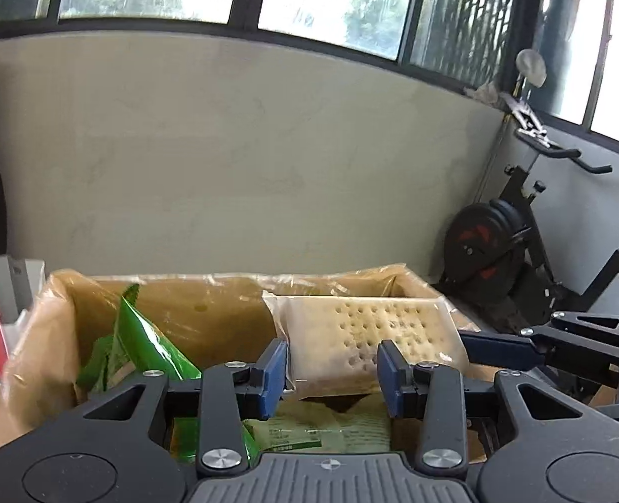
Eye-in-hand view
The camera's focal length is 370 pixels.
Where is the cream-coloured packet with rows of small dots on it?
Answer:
It is between the gripper's two fingers, over the open box.
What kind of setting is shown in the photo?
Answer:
An indoor room with windows
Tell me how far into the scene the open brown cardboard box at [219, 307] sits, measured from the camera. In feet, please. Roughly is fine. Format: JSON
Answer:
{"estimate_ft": 1}
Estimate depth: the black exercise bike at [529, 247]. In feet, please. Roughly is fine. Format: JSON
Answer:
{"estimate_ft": 4}
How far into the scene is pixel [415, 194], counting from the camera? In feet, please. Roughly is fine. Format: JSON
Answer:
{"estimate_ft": 6}
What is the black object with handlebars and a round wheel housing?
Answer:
It is an exercise bike.
